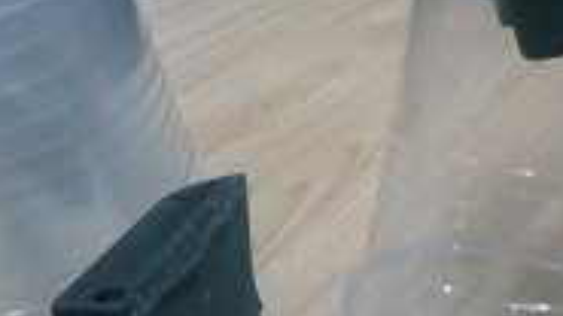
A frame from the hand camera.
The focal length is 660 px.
(1) How far do you reckon the spot at [278, 25] is from the spot at [92, 159] in inches? Round it. Use a full sentence.
Solution: The spot at [92, 159] lies at a distance from the spot at [278, 25] of about 13 inches.
(2) How far do you reckon the spot at [363, 199] is from the spot at [144, 235] in inches? Round it. Use a full sentence.
Solution: The spot at [144, 235] lies at a distance from the spot at [363, 199] of about 8 inches.
(3) How far do you reckon the spot at [1, 174] is from the spot at [372, 44] in inches? Round it. Use a full sentence.
Solution: The spot at [372, 44] lies at a distance from the spot at [1, 174] of about 13 inches.
(4) What's the camera's distance to the spot at [278, 25] in inches? Round it. Use a full sentence.
Solution: The spot at [278, 25] lies at roughly 17 inches from the camera.
(5) Looking at this photo, would you say the spot at [372, 44] is nearer to the camera than the spot at [363, 199]?
Solution: No
